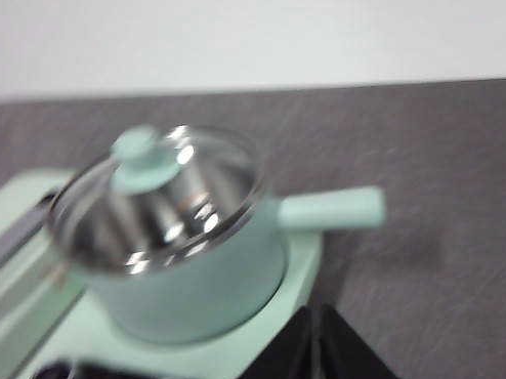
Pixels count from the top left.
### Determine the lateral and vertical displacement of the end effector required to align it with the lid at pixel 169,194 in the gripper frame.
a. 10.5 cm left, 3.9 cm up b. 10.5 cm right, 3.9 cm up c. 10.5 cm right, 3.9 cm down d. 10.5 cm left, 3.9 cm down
d

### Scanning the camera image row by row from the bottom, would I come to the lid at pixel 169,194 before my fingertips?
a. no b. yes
a

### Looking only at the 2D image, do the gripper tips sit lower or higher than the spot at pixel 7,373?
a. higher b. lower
a

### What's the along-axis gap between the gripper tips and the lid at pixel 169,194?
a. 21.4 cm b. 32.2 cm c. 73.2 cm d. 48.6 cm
a

